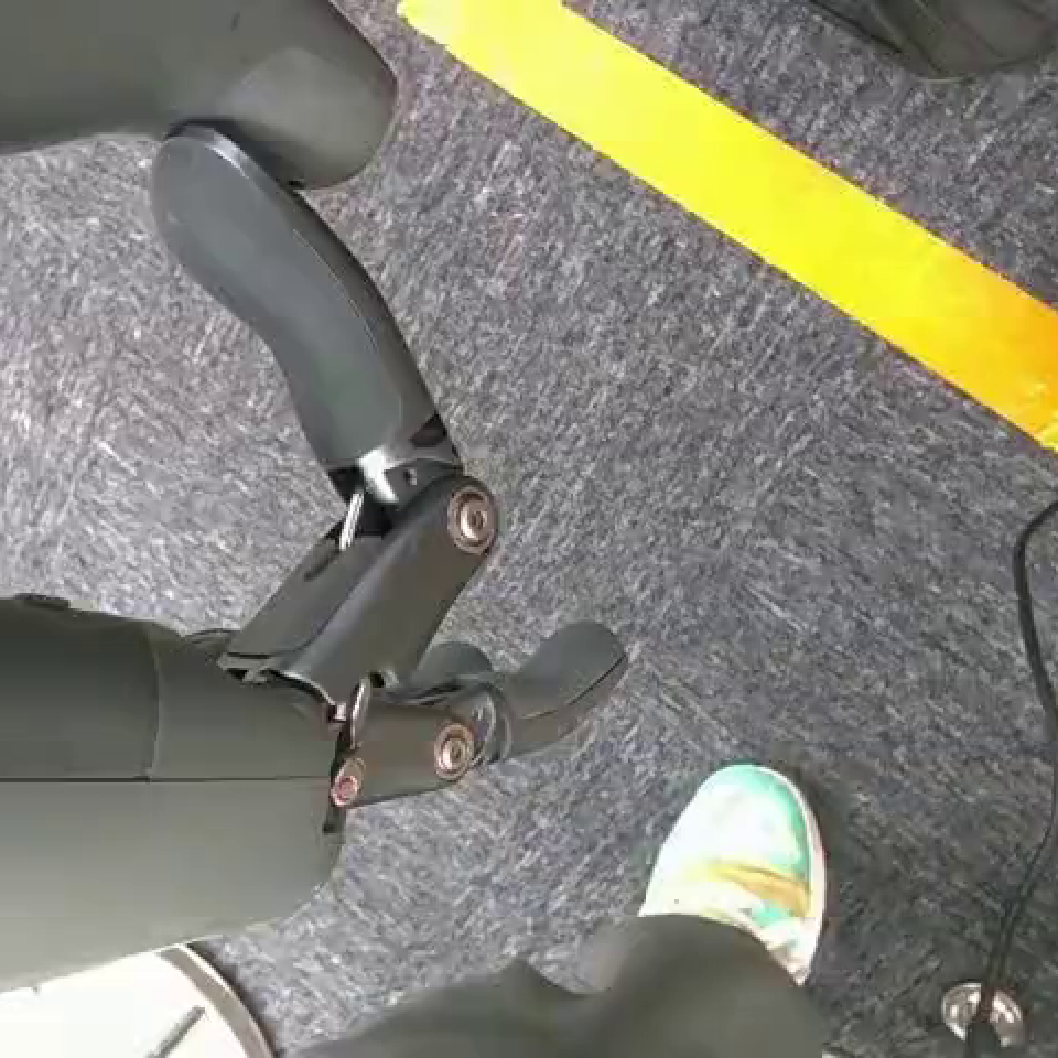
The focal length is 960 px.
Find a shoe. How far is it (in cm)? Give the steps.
Pixel: (735, 876)
Opposite edges: (673, 827), (825, 893)
Apparent size = √((825 − 673)² + (893 − 827)²) = 166 px
Real size ≈ 10.3 cm
Depth = focal length × real size ÷ apparent size = 960 × 10.3 ÷ 166 = 59.6 cm
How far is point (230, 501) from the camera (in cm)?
80.7
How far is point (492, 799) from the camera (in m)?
0.764
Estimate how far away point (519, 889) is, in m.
0.775
